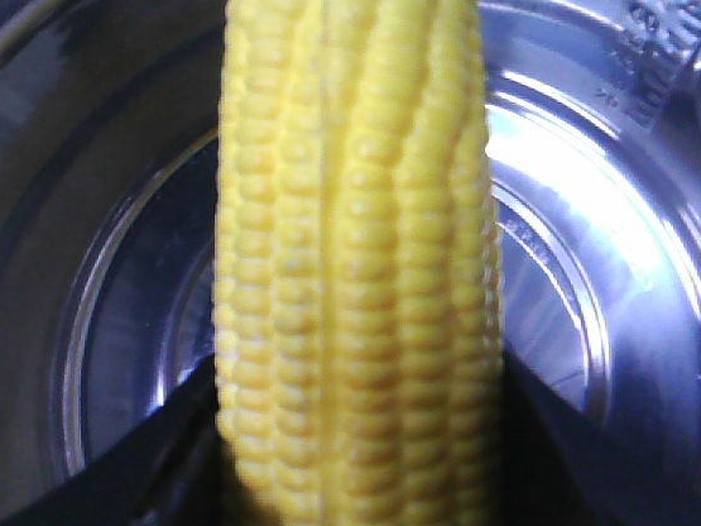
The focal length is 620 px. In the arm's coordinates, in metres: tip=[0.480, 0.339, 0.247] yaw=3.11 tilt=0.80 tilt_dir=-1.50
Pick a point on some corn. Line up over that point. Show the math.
Corn: pixel (355, 253)
Spot straight below the gripper: (360, 397)
Error right in the image ≈ 0.005 m
Error up in the image ≈ 0.011 m
Image right, in the arm's axes = (cos(yaw), sin(yaw)) = (cos(3.11), sin(3.11)) = (-1.000, 0.032)
Image up, in the arm's axes = (-sin(yaw), cos(yaw)) = (-0.032, -1.000)
Move = error right * image right + error up * image up = 0.005 * (-1.000, 0.032) + 0.011 * (-0.032, -1.000) = (-0.005, -0.011) m
Target = tip + move = (0.480, 0.339) + (-0.005, -0.011) = (0.475, 0.328) m
Length of the move = sqrt((-0.005)^2 + (-0.011)^2) = 0.012 m
Already lined up (within 0.02 m)? 0.012 < 0.02, so yes
